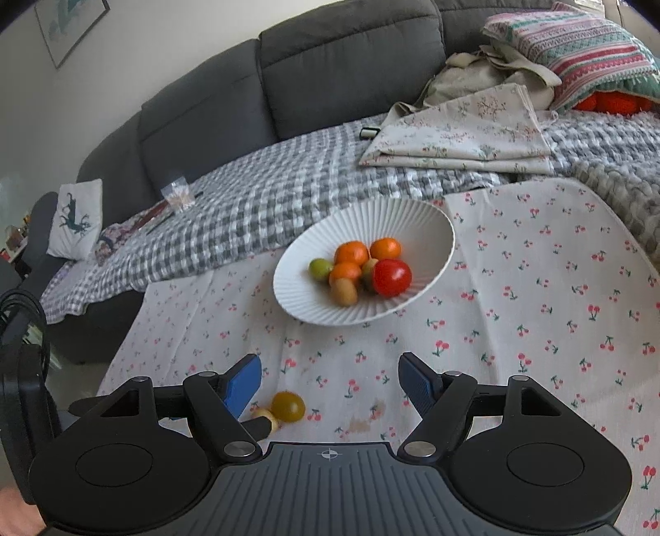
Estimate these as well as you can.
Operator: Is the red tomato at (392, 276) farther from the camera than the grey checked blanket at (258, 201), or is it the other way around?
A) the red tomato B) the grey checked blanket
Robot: B
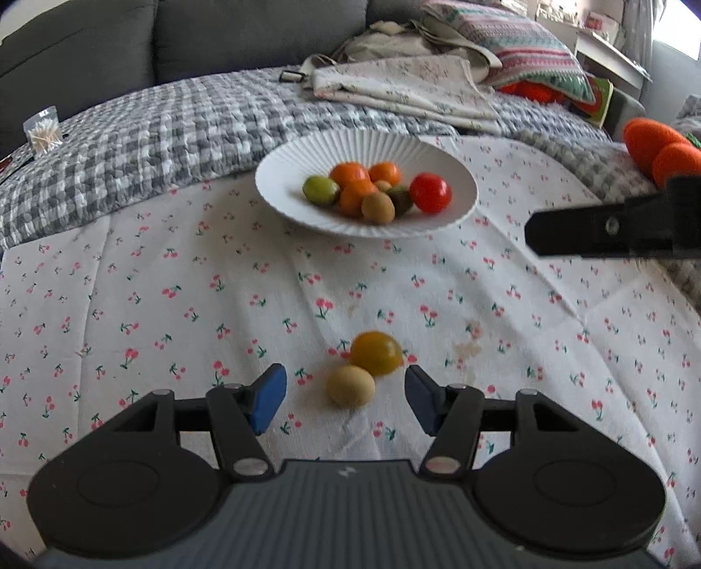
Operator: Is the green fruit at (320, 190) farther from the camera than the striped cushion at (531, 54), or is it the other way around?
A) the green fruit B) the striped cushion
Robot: B
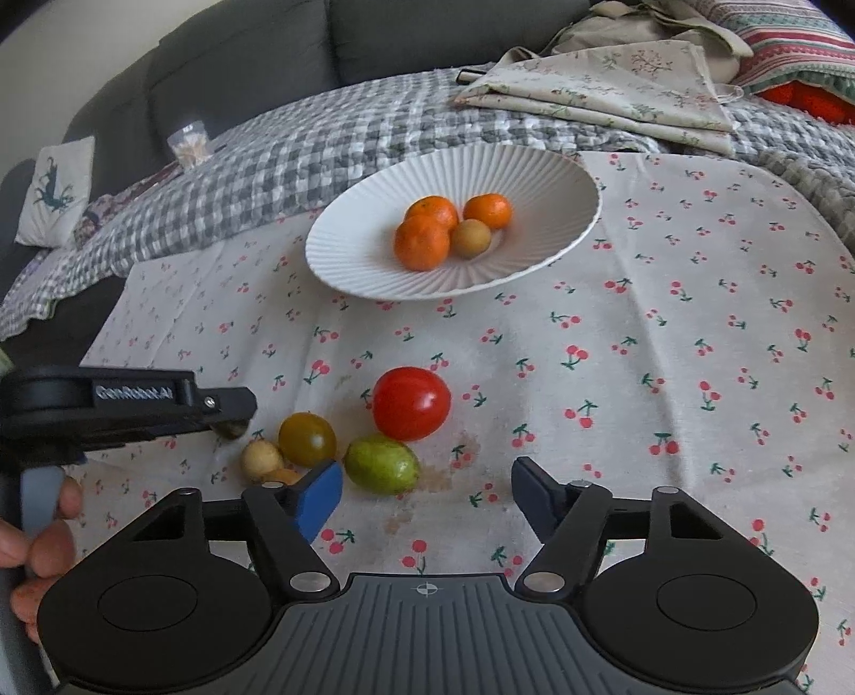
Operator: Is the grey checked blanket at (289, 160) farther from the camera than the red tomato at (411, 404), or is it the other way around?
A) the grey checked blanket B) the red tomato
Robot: A
